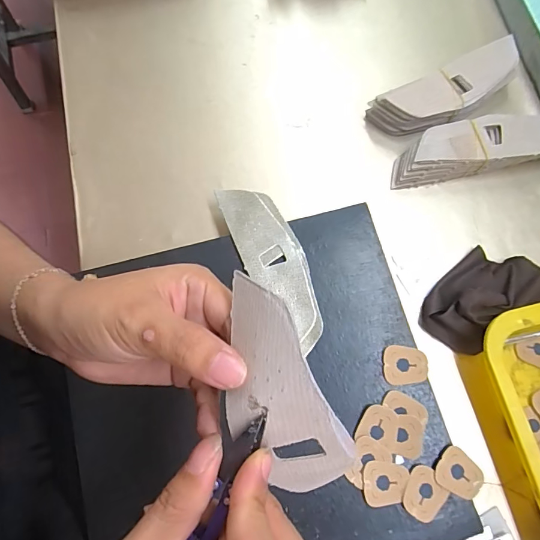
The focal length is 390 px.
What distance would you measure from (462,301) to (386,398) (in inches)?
4.62

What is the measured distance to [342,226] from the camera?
0.377m

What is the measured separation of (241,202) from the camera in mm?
381

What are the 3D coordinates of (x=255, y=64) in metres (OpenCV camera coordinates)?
(-0.017, -0.238, 0.452)

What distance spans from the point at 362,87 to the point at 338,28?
0.297ft

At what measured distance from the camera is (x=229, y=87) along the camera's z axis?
44.1 cm

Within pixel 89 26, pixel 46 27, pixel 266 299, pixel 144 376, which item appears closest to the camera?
pixel 266 299

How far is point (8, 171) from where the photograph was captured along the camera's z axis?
1.161 metres

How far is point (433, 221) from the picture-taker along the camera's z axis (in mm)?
408

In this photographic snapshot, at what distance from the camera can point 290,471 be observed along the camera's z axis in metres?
0.188

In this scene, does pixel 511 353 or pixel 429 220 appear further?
pixel 429 220

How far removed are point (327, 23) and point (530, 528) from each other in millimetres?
560

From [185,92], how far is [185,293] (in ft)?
1.047

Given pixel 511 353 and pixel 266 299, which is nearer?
pixel 266 299

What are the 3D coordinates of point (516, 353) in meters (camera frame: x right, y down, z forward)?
(0.233, 0.079, 0.369)

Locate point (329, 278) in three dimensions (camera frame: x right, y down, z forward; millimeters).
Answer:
(56, 8, 365)

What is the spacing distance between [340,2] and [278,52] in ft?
0.342

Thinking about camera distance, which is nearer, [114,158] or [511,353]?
[511,353]

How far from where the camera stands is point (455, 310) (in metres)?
0.370

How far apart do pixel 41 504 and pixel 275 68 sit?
47.7cm

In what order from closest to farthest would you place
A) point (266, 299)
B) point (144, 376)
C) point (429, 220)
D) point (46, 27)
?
point (266, 299), point (144, 376), point (429, 220), point (46, 27)

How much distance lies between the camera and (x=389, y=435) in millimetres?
328

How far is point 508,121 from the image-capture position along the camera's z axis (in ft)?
1.305
